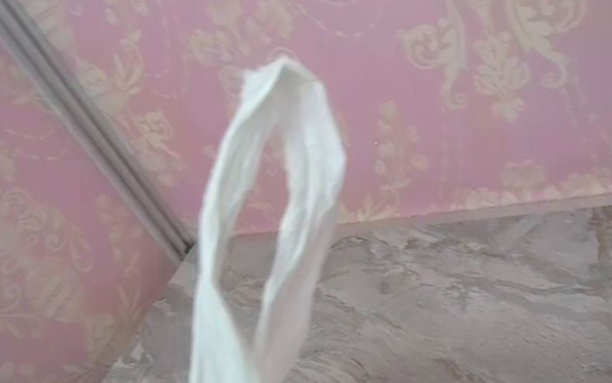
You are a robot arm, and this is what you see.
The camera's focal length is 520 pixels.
Operator: Which would the camera see as farther away: the spot at pixel (118, 208) or the spot at pixel (489, 22)?
Robot: the spot at pixel (118, 208)
Operator: is the spot at pixel (584, 230) behind the spot at pixel (57, 284) depth-wise
Write 1 for yes and 0 for no.
Robot: 0
Operator: Kindly provide the distance between the spot at pixel (174, 343) and the spot at pixel (57, 284). Measure in m.
Robot: 0.206 metres
Operator: How distant is the spot at pixel (489, 22) from the spot at pixel (16, 15) in m?
Robot: 0.627 metres
Operator: Can you tell if the spot at pixel (16, 15) is closer to the camera than the spot at pixel (543, 115)? Write 1 for yes and 0 for no.
Robot: 0
Operator: The spot at pixel (174, 343) — depth in m?
Robot: 0.722 metres
